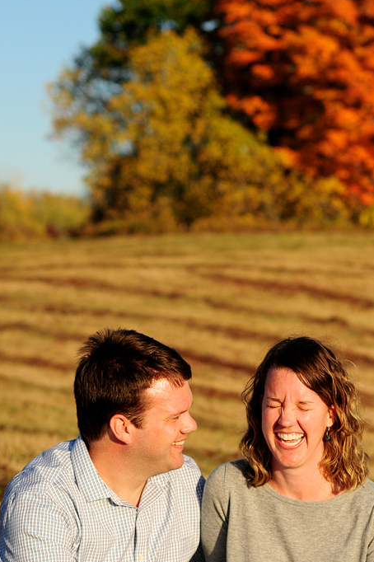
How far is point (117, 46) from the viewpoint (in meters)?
34.1

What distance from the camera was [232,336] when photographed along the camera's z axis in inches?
641

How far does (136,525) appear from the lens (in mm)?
3586

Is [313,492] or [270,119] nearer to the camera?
[313,492]

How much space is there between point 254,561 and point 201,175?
87.9 ft

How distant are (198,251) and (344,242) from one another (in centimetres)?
421

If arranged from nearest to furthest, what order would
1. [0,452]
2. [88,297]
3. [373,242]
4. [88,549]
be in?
[88,549], [0,452], [88,297], [373,242]

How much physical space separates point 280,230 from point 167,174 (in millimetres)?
4577

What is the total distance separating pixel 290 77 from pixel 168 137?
4.37m

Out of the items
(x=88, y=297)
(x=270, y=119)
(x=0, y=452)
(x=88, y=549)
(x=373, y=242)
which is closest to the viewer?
(x=88, y=549)

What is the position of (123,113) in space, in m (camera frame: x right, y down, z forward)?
(-2.23, -5.84, 30.86)

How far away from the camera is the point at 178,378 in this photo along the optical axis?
3645mm

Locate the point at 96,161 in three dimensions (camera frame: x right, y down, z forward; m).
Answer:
(-3.20, -4.24, 31.27)

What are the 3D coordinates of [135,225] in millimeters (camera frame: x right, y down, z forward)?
(-1782, -1915, 30448)

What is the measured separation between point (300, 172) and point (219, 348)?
49.0 ft

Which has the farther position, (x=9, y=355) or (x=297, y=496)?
(x=9, y=355)

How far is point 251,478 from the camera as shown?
3747 millimetres

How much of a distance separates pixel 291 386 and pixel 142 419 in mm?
648

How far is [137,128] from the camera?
30.2m

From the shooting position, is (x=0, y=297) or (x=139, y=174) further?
(x=139, y=174)

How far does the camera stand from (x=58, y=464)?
3.54 m

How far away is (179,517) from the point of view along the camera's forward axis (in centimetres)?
375

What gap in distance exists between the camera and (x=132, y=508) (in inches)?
142
